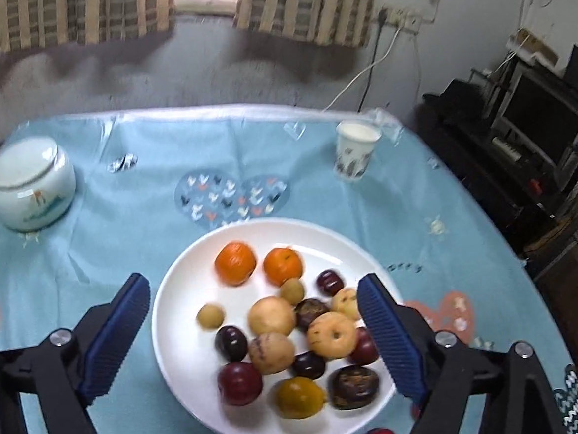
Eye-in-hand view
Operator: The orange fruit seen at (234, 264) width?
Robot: approximately 4.5 cm
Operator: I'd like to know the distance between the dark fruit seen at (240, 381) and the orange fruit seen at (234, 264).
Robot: approximately 11.9 cm
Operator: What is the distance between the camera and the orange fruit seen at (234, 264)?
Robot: approximately 30.0 cm
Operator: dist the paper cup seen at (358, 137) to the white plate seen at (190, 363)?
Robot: approximately 38.4 cm
